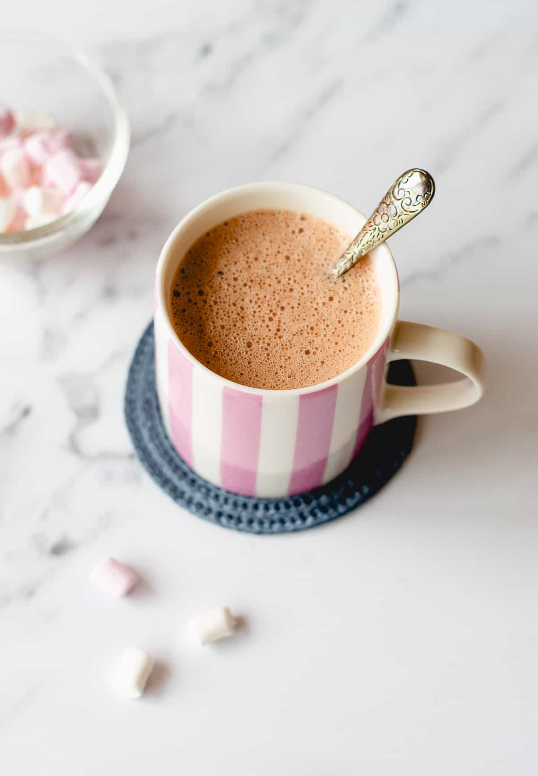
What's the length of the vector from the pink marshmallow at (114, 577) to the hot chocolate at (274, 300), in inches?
approx. 5.0in
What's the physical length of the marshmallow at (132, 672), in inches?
approx. 0.8in
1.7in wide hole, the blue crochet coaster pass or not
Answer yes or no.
no
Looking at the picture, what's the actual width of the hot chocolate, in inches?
approx. 3.0in
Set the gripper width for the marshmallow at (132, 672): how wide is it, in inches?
approx. 0.5in
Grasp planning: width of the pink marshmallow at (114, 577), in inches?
approx. 0.5in
